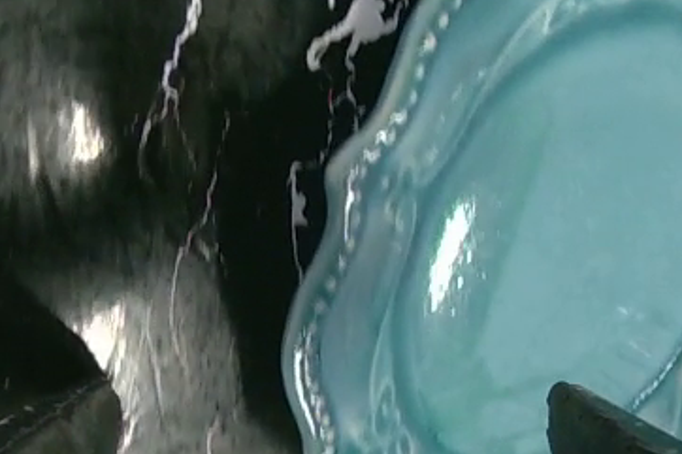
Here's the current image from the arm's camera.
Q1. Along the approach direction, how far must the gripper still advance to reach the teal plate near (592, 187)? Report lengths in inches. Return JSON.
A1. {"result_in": 2.9}

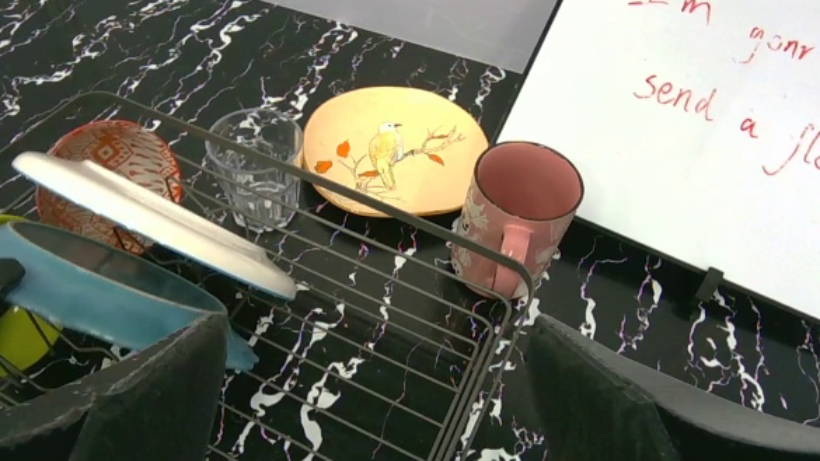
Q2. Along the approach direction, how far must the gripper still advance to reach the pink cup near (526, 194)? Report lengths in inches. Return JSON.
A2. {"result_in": 10.2}

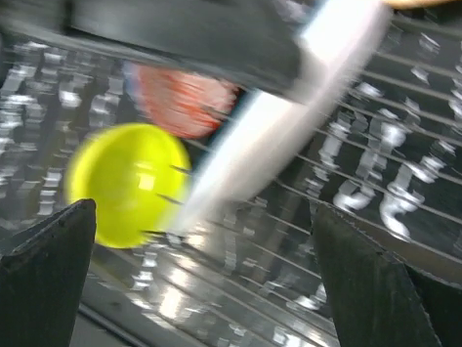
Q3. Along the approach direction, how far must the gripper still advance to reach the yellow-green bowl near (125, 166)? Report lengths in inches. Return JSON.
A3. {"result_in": 5.6}

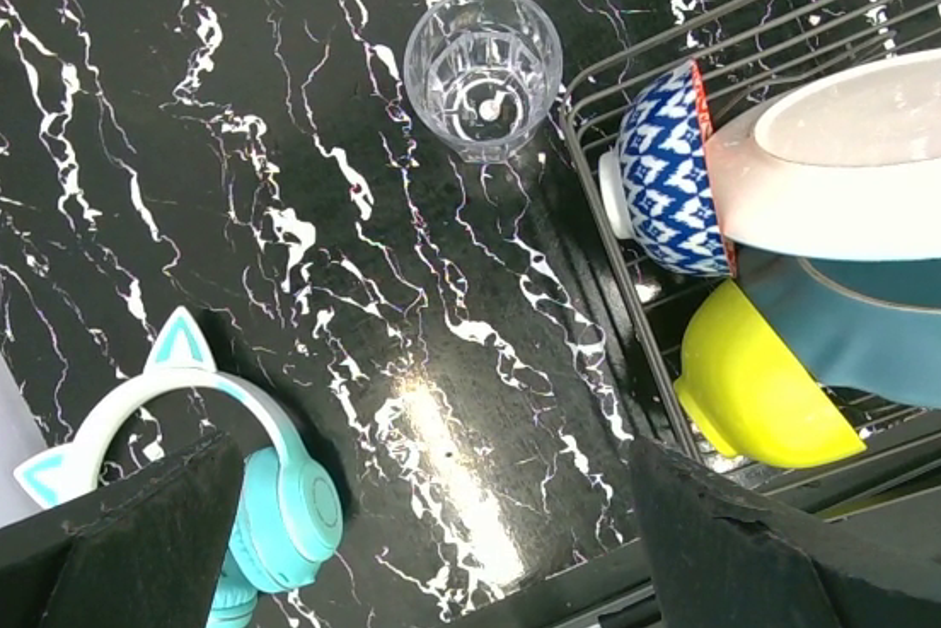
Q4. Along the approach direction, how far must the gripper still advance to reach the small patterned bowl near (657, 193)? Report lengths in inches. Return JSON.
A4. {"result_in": 7.3}

